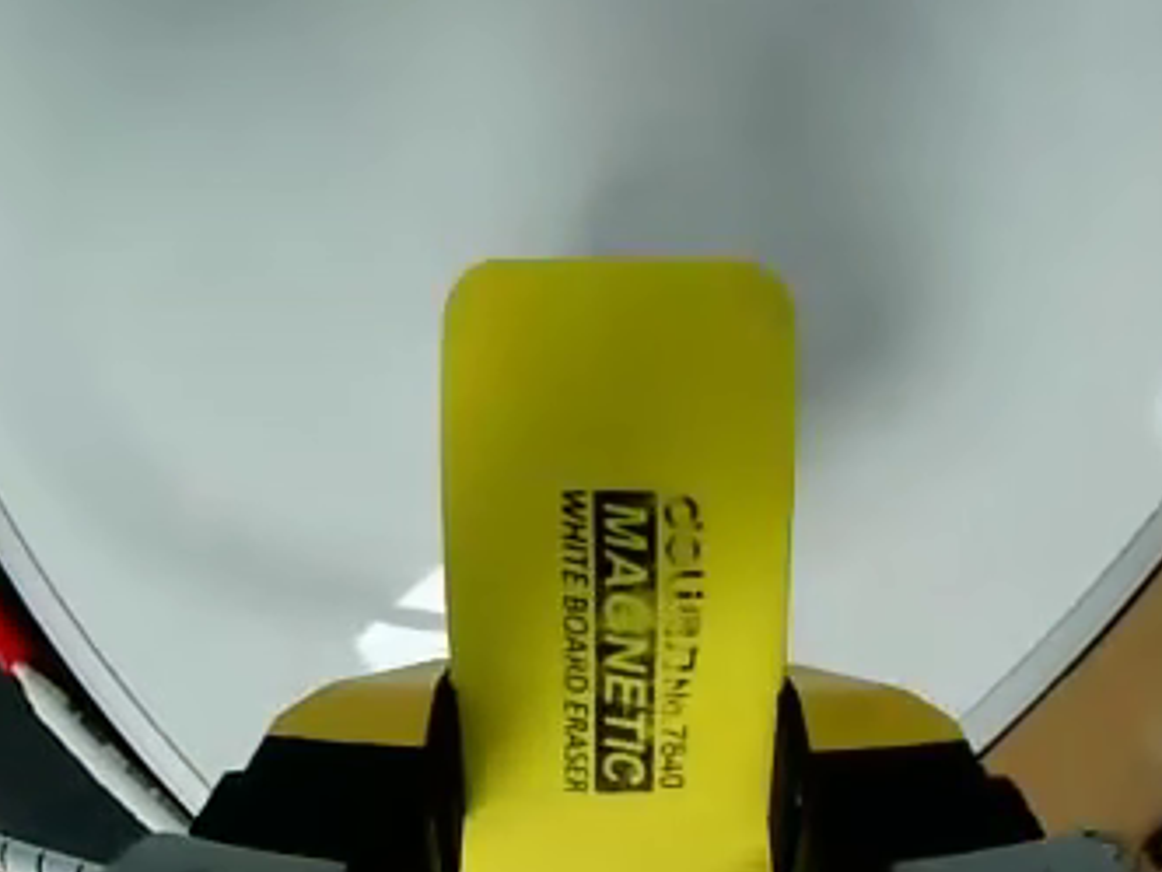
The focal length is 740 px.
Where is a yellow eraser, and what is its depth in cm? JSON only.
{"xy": [617, 390], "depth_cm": 9.3}
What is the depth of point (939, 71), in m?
0.197
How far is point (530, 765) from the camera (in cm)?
8.7
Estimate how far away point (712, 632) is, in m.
0.089
